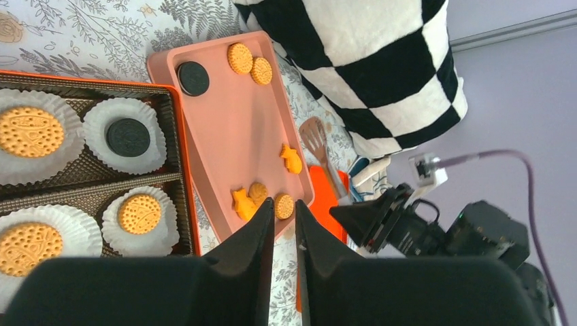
**Question:** Would you agree or disagree that, from the camera's view, the round cookie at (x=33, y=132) is not on the gripper's left?
Options: disagree | agree
**Answer:** disagree

**Question:** Which of the gripper's sides, left or right, faces the round cookie from the wrist camera's view?
Options: right | left
**Answer:** left

